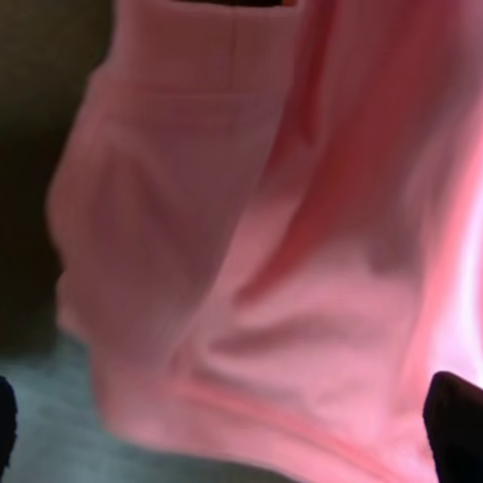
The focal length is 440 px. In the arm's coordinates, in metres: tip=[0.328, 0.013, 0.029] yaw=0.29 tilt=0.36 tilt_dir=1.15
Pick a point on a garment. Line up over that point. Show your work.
Garment: at (344, 207)
Spot straight below the gripper: (177, 329)
Error right in the image ≈ 0.054 m
Error up in the image ≈ 0.037 m
Image right, in the arm's axes = (cos(yaw), sin(yaw)) = (cos(0.29), sin(0.29)) = (0.958, 0.286)
Image up, in the arm's axes = (-sin(yaw), cos(yaw)) = (-0.286, 0.958)
Move = error right × image right + error up × image up = 0.054 × (0.958, 0.286) + 0.037 × (-0.286, 0.958) = (0.041, 0.051) m
New position = tip + move = (0.328, 0.013) + (0.041, 0.051) = (0.369, 0.064) m
Length of the move = √(0.041² + 0.051²) = 0.065 m
Lined up already (within 0.02 m)? 0.065 ≥ 0.02, so no
